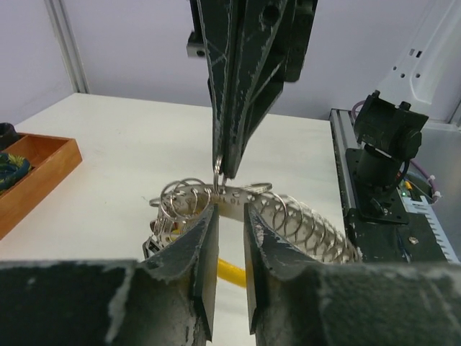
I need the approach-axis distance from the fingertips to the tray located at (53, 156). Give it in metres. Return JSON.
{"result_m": 0.225}
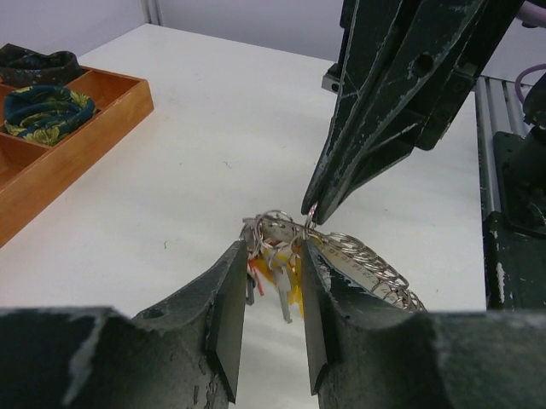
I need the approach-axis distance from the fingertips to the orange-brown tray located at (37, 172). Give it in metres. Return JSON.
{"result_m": 0.161}
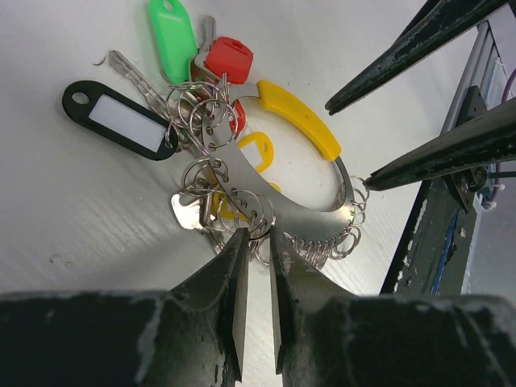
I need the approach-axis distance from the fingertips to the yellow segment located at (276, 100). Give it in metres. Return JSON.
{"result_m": 0.083}
